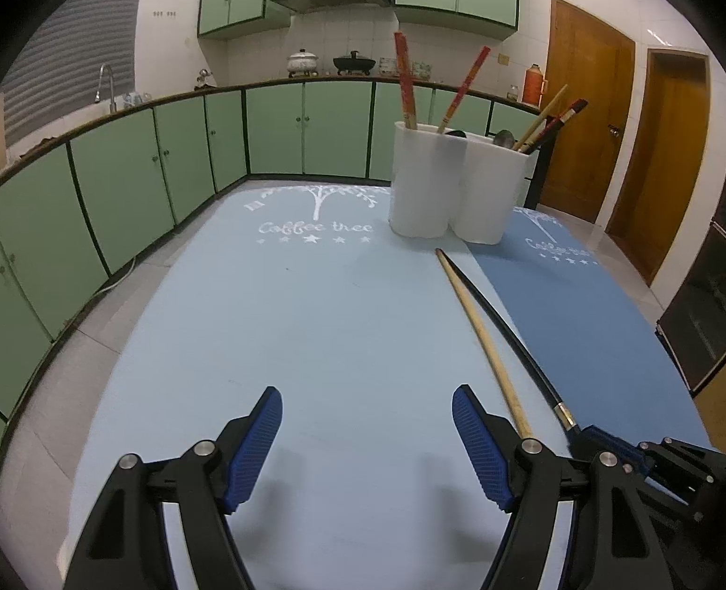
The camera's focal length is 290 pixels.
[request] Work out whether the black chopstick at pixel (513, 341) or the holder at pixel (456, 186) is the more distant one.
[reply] The holder
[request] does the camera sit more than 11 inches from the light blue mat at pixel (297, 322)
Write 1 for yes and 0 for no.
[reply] 0
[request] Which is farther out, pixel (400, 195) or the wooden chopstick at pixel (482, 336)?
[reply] Pixel (400, 195)
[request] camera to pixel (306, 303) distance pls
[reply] 8.9 inches
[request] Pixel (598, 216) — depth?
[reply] 80.2 inches
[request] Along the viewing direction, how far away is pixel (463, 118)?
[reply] 58.2 inches
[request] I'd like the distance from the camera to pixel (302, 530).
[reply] 4.0 inches
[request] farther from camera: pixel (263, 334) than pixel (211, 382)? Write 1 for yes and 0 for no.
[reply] 1
